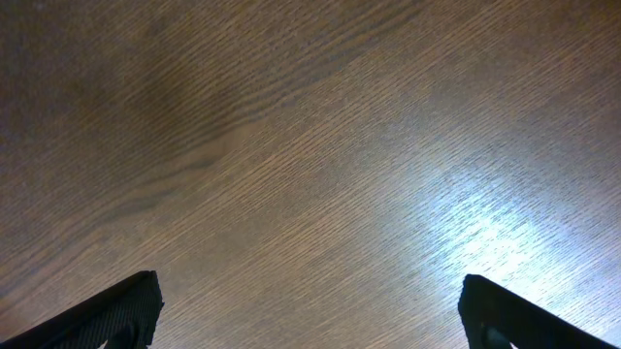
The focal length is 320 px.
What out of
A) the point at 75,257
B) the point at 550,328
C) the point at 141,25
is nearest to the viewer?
the point at 550,328

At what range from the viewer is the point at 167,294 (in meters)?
0.23

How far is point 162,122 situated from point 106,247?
10.0 centimetres

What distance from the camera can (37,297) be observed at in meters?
0.23

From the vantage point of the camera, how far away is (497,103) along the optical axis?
0.21m

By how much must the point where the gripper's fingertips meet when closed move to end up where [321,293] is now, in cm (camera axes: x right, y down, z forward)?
(1.1, 5.4, 13.8)

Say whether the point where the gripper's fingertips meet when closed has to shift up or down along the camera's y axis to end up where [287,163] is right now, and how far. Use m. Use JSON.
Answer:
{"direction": "up", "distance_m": 0.042}

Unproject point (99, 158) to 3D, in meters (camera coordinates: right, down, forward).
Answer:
(-0.142, -0.010, 0.213)

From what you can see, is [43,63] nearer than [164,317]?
Yes

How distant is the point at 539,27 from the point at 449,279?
0.606ft

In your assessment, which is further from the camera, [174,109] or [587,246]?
[587,246]

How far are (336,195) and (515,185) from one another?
0.424 ft

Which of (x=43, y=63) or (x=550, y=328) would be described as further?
(x=43, y=63)

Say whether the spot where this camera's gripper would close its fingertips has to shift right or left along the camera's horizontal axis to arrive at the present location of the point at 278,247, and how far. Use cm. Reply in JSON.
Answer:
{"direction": "left", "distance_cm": 2.0}

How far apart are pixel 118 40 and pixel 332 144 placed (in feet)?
0.51

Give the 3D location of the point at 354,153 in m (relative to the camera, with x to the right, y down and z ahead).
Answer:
(0.032, -0.013, 0.217)

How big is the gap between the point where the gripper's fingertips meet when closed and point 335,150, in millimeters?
133

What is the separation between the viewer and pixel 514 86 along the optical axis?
21.2 cm

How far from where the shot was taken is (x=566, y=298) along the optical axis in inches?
9.42

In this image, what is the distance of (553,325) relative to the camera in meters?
0.06

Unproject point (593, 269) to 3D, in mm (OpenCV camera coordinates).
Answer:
(216, 72, 236)

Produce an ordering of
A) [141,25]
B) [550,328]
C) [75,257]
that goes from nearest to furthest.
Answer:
[550,328] < [141,25] < [75,257]

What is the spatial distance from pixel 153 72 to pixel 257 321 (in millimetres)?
191

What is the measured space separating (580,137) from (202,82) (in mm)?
264

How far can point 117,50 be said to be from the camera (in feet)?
0.67

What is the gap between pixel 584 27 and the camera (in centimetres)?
20.7

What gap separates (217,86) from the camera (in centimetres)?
20.8
